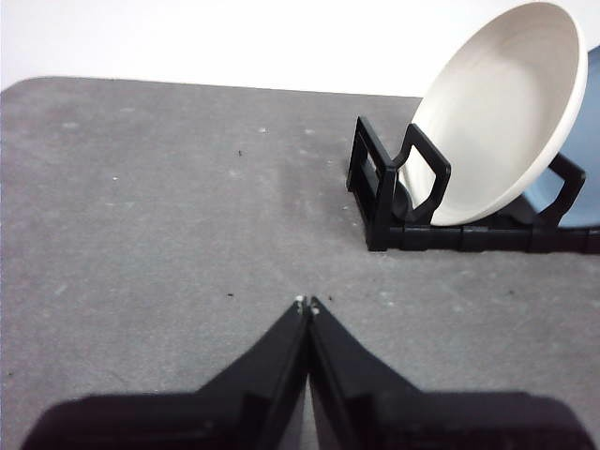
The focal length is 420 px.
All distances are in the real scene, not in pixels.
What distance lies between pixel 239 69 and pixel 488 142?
0.471 m

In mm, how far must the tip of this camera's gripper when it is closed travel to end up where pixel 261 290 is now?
180

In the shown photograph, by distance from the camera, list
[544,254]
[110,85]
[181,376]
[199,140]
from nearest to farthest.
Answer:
[181,376], [544,254], [199,140], [110,85]

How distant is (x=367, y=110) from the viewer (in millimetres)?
675

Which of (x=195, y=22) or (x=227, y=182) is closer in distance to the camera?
(x=227, y=182)

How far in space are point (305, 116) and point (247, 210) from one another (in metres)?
0.277

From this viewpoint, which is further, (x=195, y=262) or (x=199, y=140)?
(x=199, y=140)

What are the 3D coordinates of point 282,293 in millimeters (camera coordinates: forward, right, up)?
(307, -18, -49)

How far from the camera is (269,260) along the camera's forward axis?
0.338m

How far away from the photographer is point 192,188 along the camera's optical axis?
418mm

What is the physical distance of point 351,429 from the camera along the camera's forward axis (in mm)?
69

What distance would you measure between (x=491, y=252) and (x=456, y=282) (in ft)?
0.213

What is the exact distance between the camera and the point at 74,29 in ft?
2.146

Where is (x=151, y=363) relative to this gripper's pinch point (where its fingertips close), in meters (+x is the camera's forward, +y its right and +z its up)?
(0.116, -0.090, -0.053)

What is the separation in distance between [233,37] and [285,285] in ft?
1.708

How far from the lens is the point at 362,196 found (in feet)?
1.347

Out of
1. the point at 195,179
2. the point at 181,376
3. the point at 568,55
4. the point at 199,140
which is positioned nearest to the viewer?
the point at 181,376

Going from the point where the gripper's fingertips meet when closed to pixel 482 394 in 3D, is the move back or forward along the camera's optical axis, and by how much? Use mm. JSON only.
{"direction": "back", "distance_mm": 75}

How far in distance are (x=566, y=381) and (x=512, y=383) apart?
37 millimetres

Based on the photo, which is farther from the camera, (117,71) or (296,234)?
(117,71)

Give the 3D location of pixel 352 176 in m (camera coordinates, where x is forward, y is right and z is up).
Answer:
(0.444, 0.048, 0.051)

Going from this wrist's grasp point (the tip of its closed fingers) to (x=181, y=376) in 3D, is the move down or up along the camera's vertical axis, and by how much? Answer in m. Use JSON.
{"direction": "down", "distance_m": 0.059}

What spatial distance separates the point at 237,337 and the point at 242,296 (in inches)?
1.48

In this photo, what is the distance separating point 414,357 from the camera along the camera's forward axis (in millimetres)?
271

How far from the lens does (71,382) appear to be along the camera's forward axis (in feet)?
0.764

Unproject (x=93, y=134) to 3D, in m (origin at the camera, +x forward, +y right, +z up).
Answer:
(0.504, -0.252, 0.107)

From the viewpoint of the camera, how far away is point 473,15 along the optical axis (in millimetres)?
715
